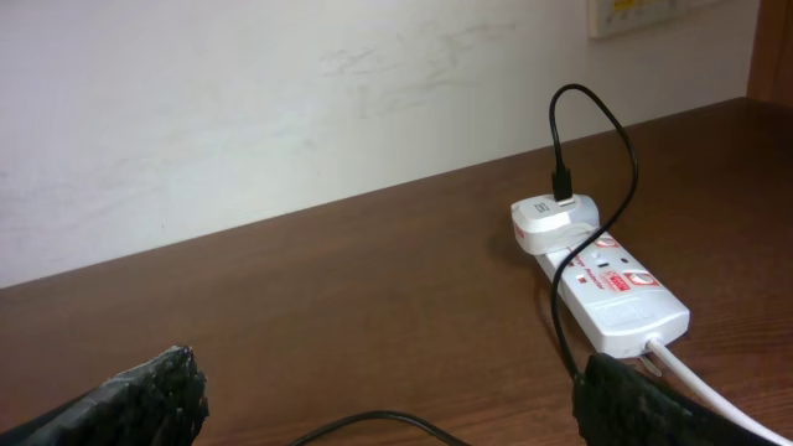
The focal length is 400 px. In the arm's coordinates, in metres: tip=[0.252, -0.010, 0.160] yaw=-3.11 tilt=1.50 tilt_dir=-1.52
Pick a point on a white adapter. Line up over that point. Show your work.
White adapter: at (553, 223)
Where the gripper would land: below the picture
Offset right in the picture ≈ 0.108 m
Offset up in the picture ≈ 0.237 m
Picture right, in the arm's axes = (cos(yaw), sin(yaw)) = (cos(-3.11), sin(-3.11)) = (-1.000, -0.032)
Picture up, in the arm's axes = (-sin(yaw), cos(yaw)) = (0.032, -1.000)
Move = offset right × picture right + offset up × picture up = 0.108 × (-1.000, -0.032) + 0.237 × (0.032, -1.000) = (-0.100, -0.240) m
New position = tip + move = (0.252, -0.010) + (-0.100, -0.240) = (0.152, -0.250) m
Distance to move = √((-0.100)² + (-0.240)²) = 0.260 m
Lined up already (within 0.02 m)? 0.260 ≥ 0.02, so no
